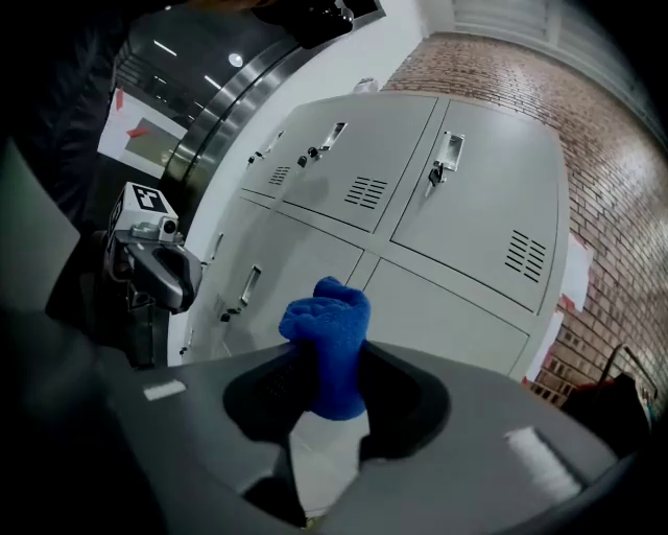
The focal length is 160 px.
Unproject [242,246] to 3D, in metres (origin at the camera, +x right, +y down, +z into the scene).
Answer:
(-0.298, -0.055, 0.457)

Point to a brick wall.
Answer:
(615,177)

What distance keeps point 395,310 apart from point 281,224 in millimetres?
332

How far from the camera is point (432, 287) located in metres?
0.211

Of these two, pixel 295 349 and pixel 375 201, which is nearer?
pixel 295 349

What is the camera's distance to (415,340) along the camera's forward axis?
0.205 metres

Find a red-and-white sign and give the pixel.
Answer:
(135, 125)

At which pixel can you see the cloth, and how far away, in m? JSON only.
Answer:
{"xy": [330, 332], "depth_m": 0.093}

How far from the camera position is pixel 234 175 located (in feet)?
1.761

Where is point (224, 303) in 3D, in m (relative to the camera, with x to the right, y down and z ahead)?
(-0.366, 0.132, 0.446)

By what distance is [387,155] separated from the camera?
0.291m

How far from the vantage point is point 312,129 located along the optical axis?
0.439 meters

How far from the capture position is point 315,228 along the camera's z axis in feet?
1.096

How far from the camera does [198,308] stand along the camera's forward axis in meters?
0.552

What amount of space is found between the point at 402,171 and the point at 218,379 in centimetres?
36.1

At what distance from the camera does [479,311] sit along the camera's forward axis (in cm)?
17.2

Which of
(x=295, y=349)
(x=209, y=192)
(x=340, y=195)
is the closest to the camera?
(x=295, y=349)

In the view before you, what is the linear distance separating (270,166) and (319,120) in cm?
23.8

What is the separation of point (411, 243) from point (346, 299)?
0.586 ft

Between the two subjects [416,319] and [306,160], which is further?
[306,160]
